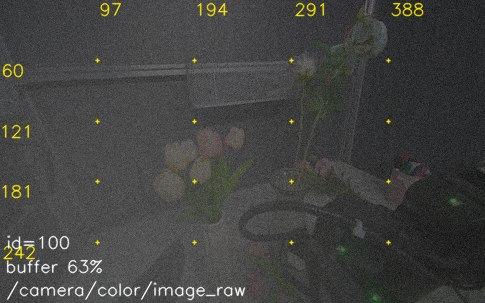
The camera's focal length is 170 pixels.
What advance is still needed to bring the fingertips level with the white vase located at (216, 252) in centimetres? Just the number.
15.5

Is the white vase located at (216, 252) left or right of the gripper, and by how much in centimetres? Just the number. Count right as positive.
-5.1

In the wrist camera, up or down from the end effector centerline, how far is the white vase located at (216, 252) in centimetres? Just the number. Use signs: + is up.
-23.3

